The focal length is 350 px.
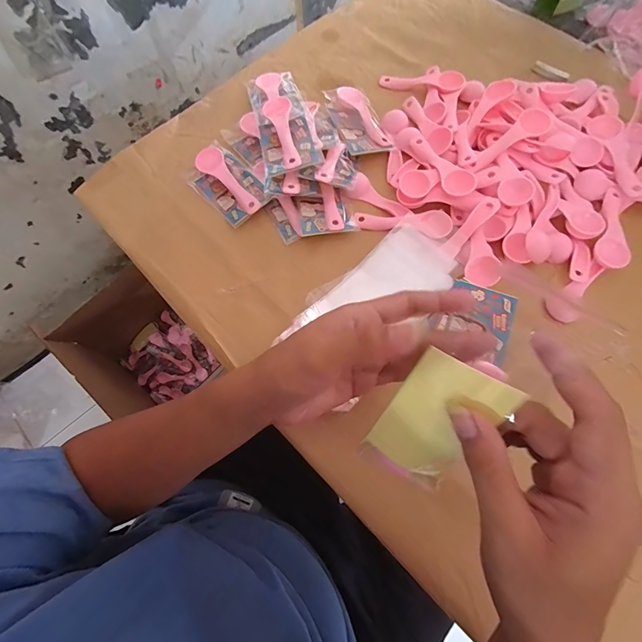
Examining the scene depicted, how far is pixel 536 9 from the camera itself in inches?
21.85

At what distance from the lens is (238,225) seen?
41.8cm

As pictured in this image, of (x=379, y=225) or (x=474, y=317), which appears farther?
(x=379, y=225)

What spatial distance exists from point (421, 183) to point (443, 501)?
13.21 inches

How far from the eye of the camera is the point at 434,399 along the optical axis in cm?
21.0

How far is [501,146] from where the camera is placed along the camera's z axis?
41.3cm

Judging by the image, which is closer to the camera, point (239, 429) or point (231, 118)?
point (239, 429)

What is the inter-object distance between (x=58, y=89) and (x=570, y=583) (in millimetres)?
1165

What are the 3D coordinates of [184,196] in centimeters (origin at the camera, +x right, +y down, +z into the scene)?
(-17.1, -15.6, 43.8)

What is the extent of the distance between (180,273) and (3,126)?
78.6cm

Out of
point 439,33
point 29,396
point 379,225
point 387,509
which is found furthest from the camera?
point 29,396

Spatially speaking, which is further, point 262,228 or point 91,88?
point 91,88

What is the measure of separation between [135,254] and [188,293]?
0.09 meters

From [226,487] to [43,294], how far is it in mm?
1126

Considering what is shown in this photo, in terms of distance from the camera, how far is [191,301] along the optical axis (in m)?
0.39

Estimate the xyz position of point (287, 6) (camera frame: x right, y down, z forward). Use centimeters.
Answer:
(-9.6, -91.8, 102.3)

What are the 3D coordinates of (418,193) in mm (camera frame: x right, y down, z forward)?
(114, -149, 409)

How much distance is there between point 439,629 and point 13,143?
126.2cm

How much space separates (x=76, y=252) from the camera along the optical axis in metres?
1.15

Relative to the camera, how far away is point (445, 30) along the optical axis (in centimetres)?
54.3

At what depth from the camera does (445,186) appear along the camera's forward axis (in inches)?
15.74

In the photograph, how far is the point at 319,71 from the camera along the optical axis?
1.662 ft

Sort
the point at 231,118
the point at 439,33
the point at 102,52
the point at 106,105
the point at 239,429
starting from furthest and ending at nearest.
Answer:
the point at 106,105
the point at 102,52
the point at 439,33
the point at 231,118
the point at 239,429
